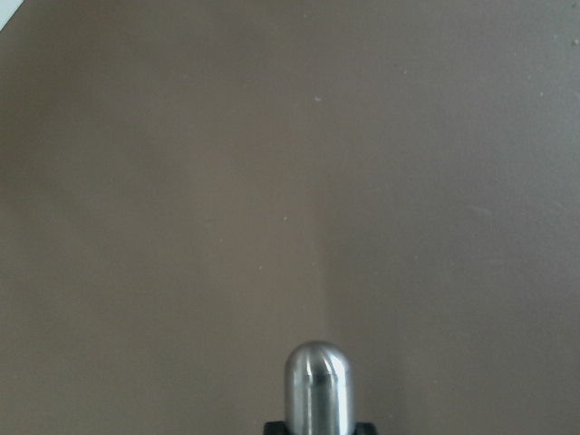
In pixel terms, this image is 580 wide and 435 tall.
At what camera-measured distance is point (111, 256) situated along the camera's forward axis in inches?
8.12

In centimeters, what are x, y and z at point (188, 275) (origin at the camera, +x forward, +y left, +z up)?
(20.7, 5.0, -2.7)

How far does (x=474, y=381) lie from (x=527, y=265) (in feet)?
0.215

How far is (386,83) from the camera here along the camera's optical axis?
0.229 meters

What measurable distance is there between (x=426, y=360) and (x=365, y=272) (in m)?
0.052

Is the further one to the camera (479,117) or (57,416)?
(479,117)

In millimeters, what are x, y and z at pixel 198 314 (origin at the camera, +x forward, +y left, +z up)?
(205, 45, -46)

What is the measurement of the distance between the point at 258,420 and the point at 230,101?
16.0cm

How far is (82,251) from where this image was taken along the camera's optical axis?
20.6 centimetres

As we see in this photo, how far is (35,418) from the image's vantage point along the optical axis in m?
0.194

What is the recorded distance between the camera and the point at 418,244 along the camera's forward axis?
0.712 feet

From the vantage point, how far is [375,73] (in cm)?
22.9

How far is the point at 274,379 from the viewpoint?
203mm

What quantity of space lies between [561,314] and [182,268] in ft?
0.638

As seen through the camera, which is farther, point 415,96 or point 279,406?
point 415,96

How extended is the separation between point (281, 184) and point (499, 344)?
137mm

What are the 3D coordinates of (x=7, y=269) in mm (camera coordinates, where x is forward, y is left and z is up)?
(202, 136, -24)

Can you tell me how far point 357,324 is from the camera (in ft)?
0.686

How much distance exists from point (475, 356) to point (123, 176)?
0.198 meters

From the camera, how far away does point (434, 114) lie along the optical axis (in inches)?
8.97
